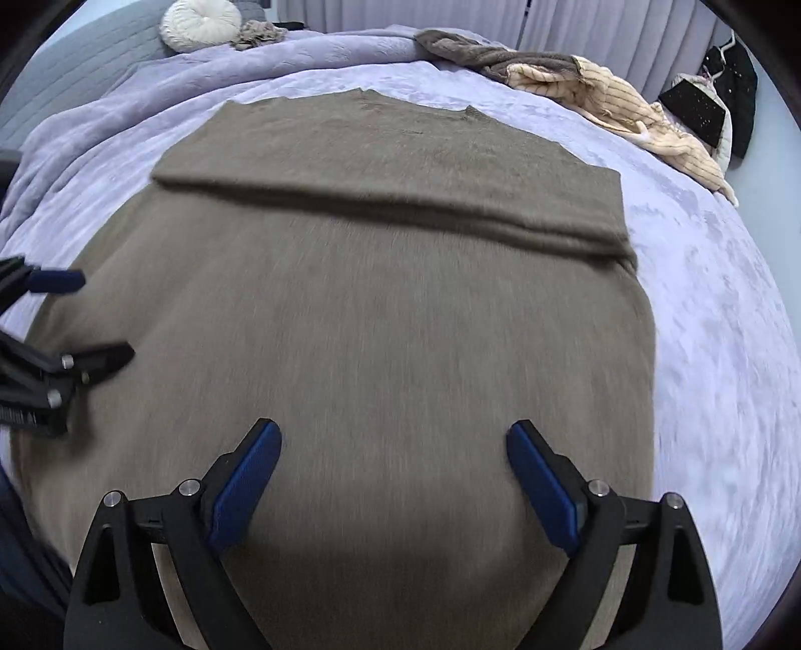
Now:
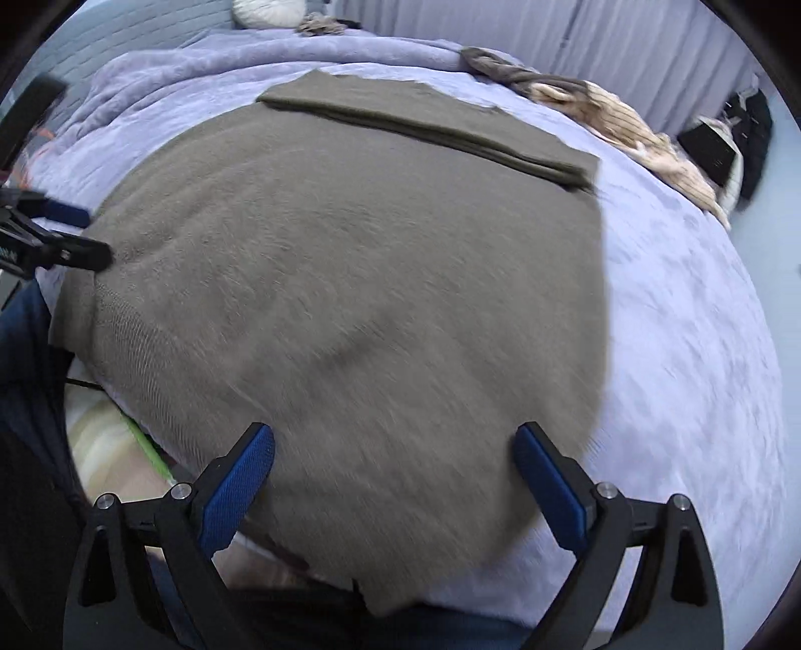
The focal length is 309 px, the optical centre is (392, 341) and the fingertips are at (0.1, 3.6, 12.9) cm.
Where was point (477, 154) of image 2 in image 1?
[456, 232]
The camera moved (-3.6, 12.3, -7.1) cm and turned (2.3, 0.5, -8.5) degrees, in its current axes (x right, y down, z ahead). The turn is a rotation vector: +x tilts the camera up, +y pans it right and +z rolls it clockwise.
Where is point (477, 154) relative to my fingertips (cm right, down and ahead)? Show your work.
Match in image 1: (456, 232)
Lens distortion: too large to triangulate
Depth ≈ 24.1 cm
Right of the camera ≈ 7.9 cm
Down from the camera ≈ -17.5 cm
From the fingertips = (right, down, depth) − fingertips = (7.9, -17.5, 24.1) − (0.1, 3.6, 12.9) = (7.8, -21.1, 11.2) cm
Between the fingers? no
